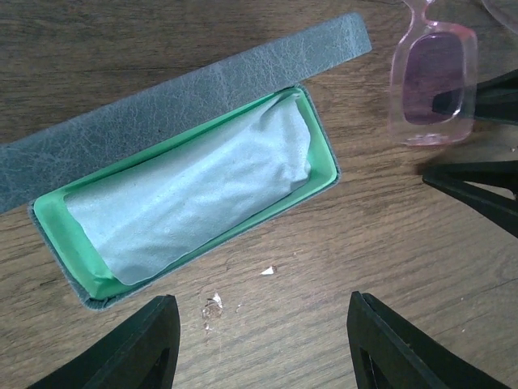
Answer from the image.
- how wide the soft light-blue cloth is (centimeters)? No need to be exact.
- approx. 5 cm
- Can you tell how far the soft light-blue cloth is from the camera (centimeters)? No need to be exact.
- approx. 18 cm
